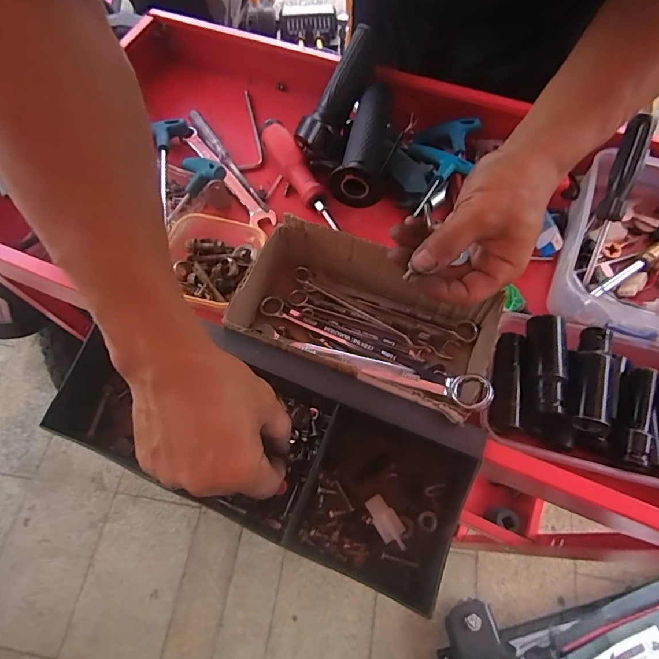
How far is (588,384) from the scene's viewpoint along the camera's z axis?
12.38 inches

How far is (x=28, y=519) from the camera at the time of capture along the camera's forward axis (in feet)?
2.91

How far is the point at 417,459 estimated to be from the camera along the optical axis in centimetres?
33.5

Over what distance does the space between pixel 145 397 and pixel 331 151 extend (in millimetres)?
326

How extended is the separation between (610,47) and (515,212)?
0.13m

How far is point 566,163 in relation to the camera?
0.28 m

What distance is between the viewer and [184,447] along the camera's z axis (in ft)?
0.79

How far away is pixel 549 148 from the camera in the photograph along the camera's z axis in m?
0.28

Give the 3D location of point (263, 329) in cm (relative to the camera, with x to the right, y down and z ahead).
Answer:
(-5.8, 0.0, 37.3)

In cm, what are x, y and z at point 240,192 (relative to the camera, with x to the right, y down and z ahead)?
(-9.4, -14.5, 44.7)

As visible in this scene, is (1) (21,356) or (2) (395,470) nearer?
(2) (395,470)

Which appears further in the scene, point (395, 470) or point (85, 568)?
point (85, 568)

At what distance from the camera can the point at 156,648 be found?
0.81 meters

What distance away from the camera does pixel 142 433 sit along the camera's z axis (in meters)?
0.25

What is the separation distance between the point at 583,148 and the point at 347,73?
0.817 feet

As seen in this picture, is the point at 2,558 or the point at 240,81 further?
the point at 2,558

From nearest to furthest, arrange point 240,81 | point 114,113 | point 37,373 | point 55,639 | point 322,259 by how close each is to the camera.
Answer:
point 114,113 < point 322,259 < point 240,81 < point 55,639 < point 37,373

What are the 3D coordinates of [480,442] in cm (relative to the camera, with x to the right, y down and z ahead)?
(10.0, 7.5, 28.2)

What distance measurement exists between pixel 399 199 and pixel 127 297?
271mm

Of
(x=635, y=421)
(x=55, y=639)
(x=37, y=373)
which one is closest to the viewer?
(x=635, y=421)

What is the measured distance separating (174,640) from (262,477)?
0.80 meters

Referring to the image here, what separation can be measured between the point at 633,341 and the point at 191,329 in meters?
0.35

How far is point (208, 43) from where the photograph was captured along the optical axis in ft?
1.68
